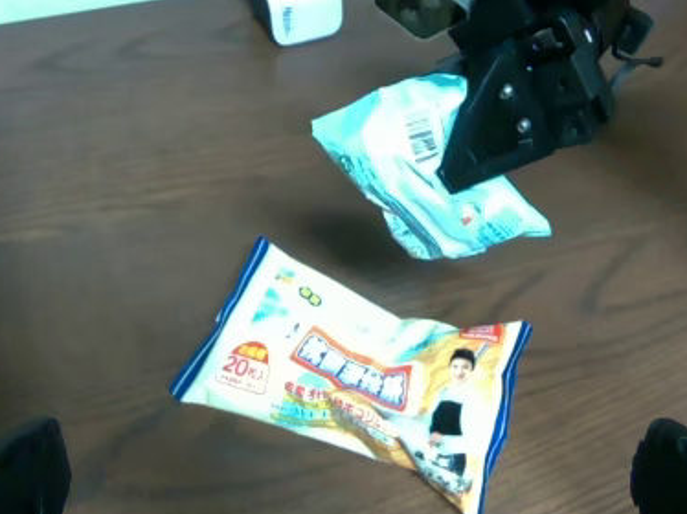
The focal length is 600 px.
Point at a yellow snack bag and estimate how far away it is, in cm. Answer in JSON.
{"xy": [384, 384], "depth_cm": 41.3}
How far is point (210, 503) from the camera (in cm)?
37.3
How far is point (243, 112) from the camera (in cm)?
60.6
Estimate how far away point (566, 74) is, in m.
0.309
